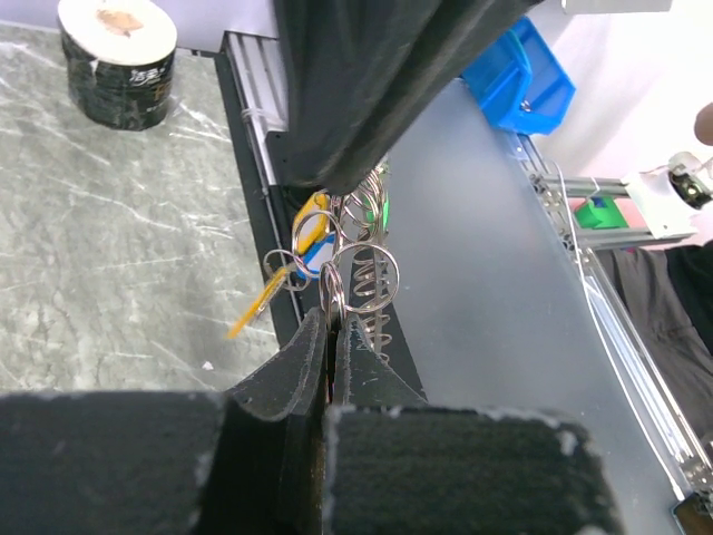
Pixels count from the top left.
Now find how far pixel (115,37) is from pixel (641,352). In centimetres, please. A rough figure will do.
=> 84
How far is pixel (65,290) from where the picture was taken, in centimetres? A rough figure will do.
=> 39
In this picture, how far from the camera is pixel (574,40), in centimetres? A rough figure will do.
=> 103
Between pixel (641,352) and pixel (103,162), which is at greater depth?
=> pixel (641,352)
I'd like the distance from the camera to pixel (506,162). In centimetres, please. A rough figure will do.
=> 79
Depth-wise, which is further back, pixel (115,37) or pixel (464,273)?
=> pixel (464,273)
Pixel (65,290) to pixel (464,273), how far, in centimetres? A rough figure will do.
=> 47
